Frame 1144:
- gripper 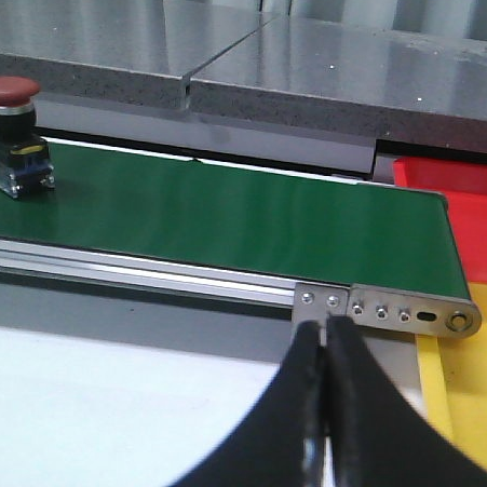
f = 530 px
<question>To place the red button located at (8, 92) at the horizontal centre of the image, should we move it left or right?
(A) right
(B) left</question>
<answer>A</answer>
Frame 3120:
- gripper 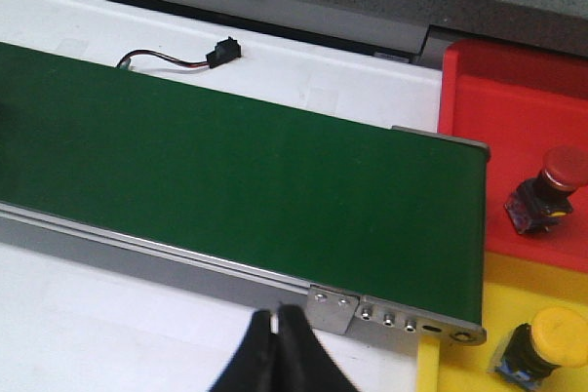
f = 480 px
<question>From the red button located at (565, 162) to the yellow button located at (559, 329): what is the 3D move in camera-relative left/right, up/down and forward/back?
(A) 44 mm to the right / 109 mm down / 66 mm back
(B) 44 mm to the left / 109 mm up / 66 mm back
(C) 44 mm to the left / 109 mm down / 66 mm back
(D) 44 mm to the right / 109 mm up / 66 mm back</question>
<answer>C</answer>
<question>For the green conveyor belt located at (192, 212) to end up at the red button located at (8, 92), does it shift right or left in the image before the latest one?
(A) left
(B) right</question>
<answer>A</answer>
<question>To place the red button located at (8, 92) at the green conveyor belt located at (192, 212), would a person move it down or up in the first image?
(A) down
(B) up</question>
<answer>A</answer>
